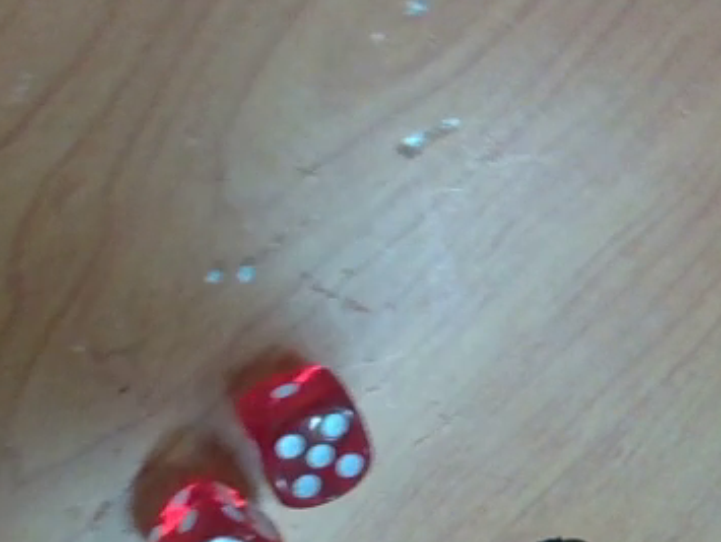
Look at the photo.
**Question:** Camera distance of the surface at x=191, y=23?
**Answer:** approximately 111mm

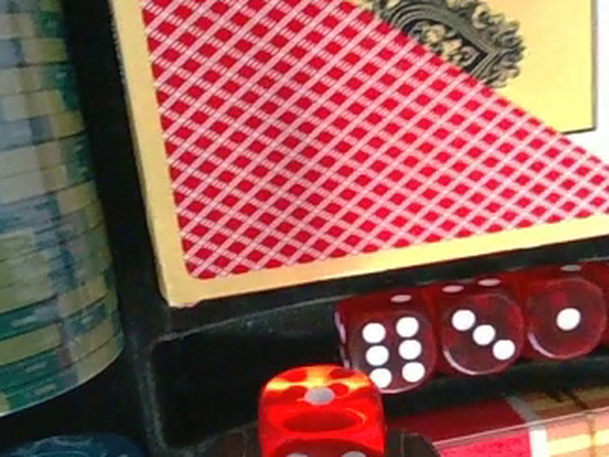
**Question:** Camera distance of the surface at x=162, y=424?
**Answer:** approximately 122mm

